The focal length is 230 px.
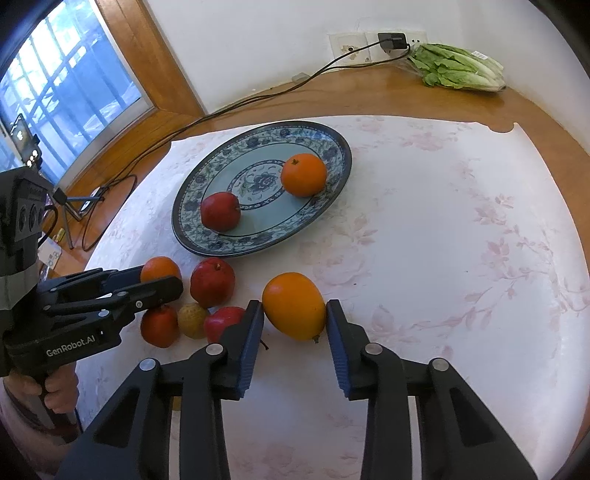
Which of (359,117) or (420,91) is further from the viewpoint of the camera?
(420,91)

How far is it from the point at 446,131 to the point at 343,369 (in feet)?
0.839

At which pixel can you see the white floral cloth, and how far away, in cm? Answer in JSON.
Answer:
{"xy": [443, 259], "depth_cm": 12.2}

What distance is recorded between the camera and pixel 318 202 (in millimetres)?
165

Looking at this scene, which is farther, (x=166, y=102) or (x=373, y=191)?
(x=166, y=102)

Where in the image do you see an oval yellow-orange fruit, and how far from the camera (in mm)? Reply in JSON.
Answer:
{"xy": [294, 301], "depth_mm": 109}

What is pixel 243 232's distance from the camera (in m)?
0.174

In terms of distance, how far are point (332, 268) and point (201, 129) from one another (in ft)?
1.400

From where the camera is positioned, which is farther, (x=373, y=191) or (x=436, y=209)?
(x=373, y=191)

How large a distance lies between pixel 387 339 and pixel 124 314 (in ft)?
0.500

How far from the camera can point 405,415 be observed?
45mm

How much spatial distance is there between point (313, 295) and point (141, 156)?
574 mm

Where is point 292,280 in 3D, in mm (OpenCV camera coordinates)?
(-2, 16, 116)

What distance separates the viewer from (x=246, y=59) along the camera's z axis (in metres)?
0.361

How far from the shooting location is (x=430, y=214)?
5.58 inches

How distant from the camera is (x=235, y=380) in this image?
6.6 cm

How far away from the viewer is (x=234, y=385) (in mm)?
64

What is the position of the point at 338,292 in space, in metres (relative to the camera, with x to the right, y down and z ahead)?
(0.026, 0.027, 0.134)

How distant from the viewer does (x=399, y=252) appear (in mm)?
135
